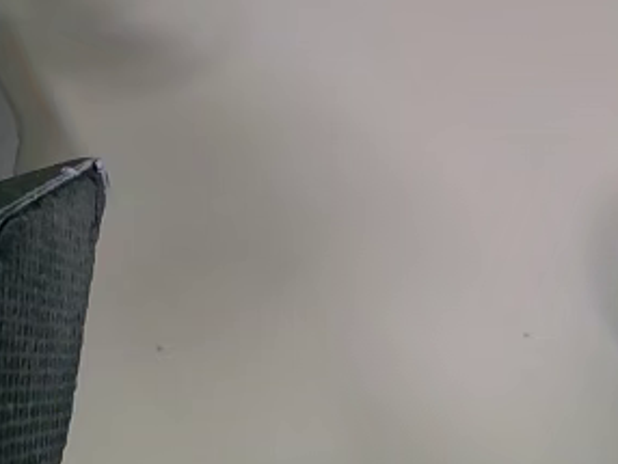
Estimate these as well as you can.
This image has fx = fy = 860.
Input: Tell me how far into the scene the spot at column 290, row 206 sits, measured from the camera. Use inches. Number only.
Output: 13.6
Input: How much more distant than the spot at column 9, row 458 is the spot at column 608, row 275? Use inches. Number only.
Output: 9.8
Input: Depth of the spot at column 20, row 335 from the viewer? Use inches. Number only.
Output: 3.0
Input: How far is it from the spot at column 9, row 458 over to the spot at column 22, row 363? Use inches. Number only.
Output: 0.3
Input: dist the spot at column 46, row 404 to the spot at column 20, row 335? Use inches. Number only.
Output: 0.4
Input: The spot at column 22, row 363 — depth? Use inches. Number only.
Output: 3.0
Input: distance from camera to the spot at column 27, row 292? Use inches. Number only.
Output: 3.0
